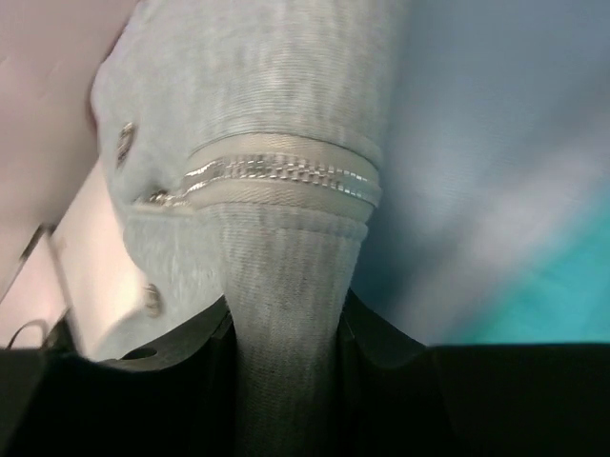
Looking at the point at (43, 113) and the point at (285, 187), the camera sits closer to the point at (285, 187).
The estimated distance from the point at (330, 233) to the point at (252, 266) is 2.1 cm.
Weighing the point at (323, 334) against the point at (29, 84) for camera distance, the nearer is the point at (323, 334).
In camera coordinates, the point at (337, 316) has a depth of 9.6 cm.
